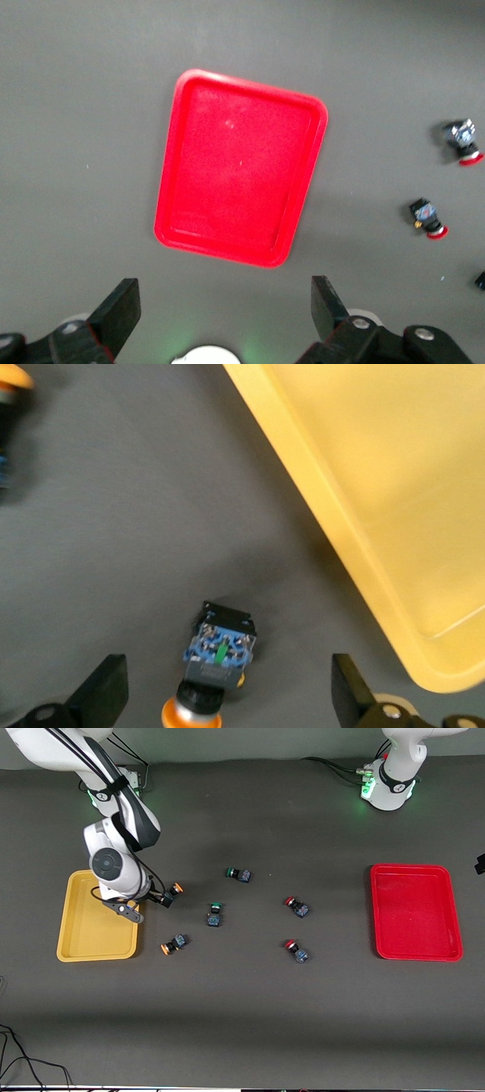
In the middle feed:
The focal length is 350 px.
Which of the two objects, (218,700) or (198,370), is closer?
(198,370)

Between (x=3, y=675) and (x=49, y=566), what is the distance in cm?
8.0

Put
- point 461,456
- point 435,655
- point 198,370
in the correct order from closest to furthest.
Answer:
point 198,370 < point 461,456 < point 435,655

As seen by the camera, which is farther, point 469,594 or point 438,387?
point 469,594

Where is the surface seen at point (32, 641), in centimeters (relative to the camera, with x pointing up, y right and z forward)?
(-5.9, -12.9, 21.4)

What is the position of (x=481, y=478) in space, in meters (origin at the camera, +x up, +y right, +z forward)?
(0.042, 0.148, 0.213)

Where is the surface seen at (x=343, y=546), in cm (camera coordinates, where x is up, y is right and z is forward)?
(0.0, 5.4, 18.7)

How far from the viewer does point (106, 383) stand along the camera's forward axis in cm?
17.8

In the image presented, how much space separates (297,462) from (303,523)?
52mm

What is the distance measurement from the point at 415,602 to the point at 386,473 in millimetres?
93

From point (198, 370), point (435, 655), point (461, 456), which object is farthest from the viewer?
point (435, 655)

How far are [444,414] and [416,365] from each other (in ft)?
0.106

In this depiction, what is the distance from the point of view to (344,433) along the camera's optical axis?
0.196 meters

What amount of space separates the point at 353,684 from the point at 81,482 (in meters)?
0.167

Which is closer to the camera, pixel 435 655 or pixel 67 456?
pixel 67 456

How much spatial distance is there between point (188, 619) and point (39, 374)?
0.515ft

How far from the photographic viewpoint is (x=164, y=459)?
0.192 meters

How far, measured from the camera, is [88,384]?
177 millimetres

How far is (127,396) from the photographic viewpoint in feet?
0.593

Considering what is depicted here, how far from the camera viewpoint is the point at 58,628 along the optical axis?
214mm

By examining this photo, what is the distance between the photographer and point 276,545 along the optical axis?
0.705 ft

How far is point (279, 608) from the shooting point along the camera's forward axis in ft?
0.750

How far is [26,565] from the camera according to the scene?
0.200 m
